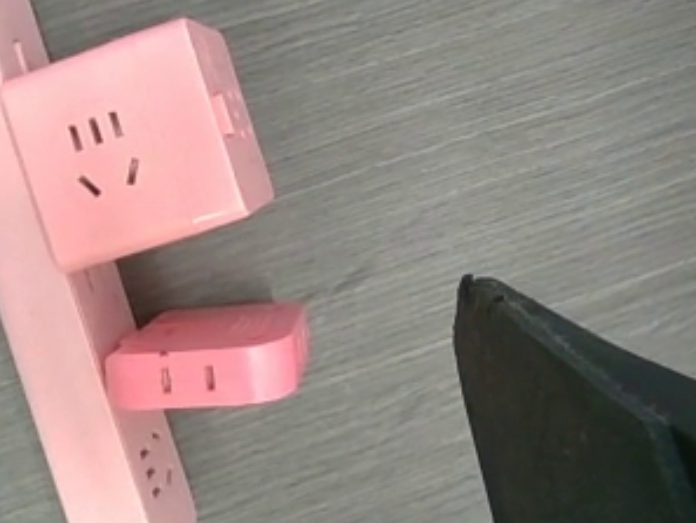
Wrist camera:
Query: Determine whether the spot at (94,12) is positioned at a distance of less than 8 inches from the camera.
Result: No.
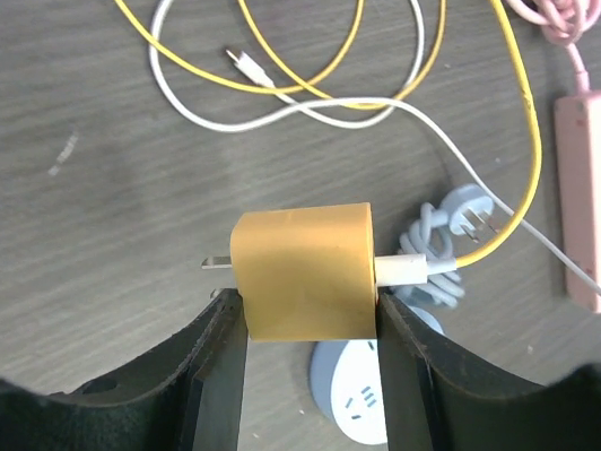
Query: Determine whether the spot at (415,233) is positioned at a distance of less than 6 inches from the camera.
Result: No.
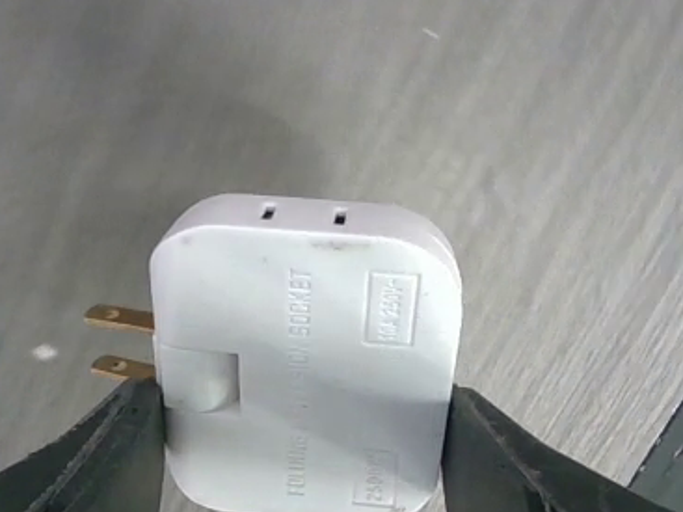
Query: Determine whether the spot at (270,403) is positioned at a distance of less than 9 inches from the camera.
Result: Yes.
